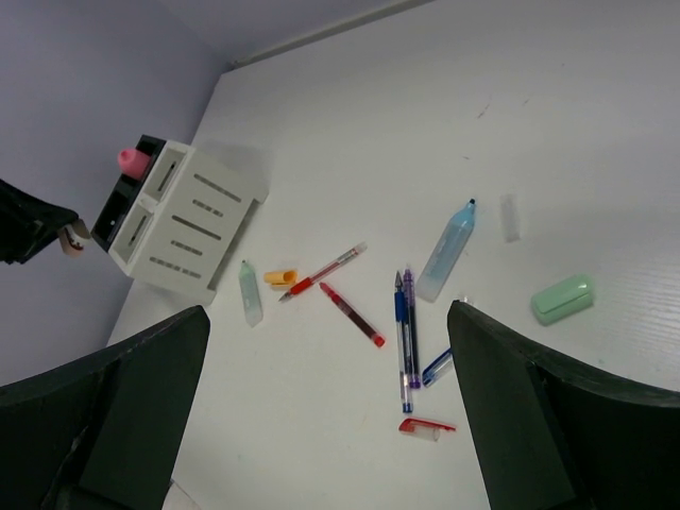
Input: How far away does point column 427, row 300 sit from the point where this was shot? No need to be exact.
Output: 40 cm.
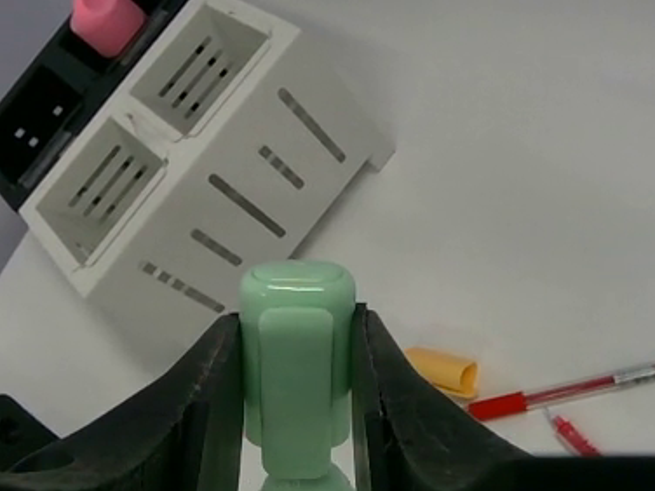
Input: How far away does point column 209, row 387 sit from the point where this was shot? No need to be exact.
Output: 10 cm.
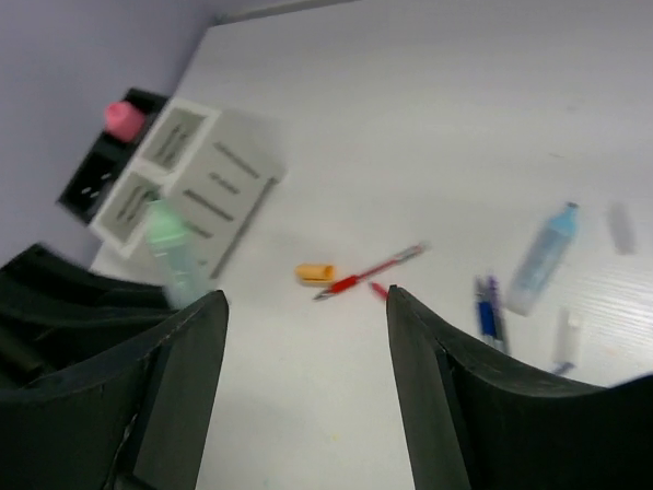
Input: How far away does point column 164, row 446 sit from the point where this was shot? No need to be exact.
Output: 9 cm.
